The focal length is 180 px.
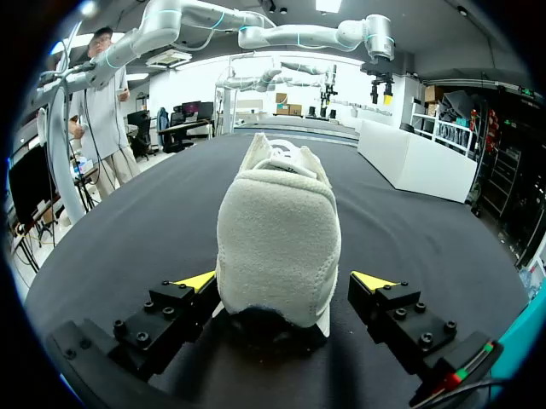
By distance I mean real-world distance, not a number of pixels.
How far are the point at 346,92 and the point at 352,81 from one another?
0.380 m

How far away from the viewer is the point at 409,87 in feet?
10.074

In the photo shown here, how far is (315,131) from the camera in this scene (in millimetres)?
1130

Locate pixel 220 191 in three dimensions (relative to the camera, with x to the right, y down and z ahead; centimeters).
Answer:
(-11.5, -3.3, 30.0)

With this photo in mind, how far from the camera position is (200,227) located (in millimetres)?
214

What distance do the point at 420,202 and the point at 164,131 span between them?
7.035 feet

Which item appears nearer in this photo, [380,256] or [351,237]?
[380,256]

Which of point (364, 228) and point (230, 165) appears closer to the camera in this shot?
point (364, 228)

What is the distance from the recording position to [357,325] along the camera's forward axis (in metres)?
0.117

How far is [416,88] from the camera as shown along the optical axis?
299.5cm

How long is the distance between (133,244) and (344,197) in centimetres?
34.3

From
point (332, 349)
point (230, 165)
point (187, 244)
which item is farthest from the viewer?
point (230, 165)

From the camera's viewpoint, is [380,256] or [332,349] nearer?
[332,349]

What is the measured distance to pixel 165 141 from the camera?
7.262 ft

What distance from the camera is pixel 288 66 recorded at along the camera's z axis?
3.787ft

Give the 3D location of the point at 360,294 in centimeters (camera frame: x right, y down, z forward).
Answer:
(4.2, 4.8, 8.7)

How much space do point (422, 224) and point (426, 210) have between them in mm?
72

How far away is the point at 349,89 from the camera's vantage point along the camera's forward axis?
3425mm

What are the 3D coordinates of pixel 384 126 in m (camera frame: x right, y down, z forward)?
(0.285, -0.242, 0.423)

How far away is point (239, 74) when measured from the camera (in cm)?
145.6

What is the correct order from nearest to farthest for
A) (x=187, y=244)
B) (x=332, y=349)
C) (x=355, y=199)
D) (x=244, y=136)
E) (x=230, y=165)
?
1. (x=332, y=349)
2. (x=187, y=244)
3. (x=355, y=199)
4. (x=230, y=165)
5. (x=244, y=136)

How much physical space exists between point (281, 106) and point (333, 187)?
4.308 metres

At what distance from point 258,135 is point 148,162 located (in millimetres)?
4204
